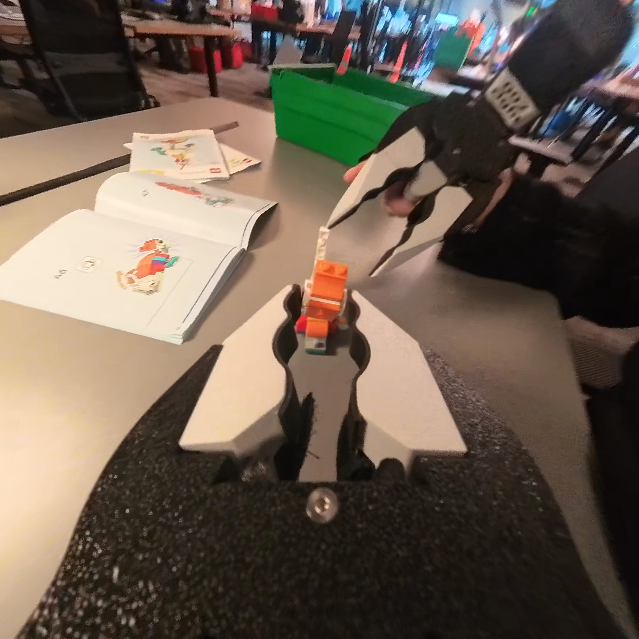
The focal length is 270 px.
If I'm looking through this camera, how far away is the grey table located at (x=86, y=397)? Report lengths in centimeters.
17.0
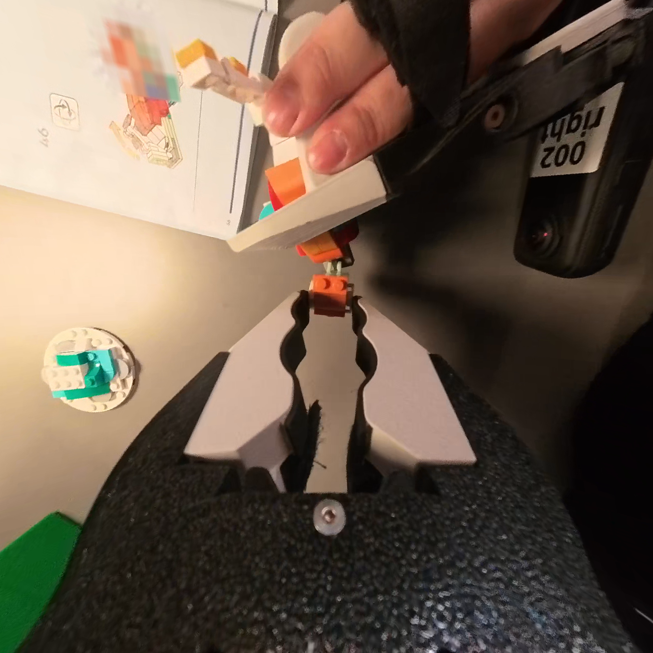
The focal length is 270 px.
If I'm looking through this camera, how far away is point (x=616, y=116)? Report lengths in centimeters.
10.7
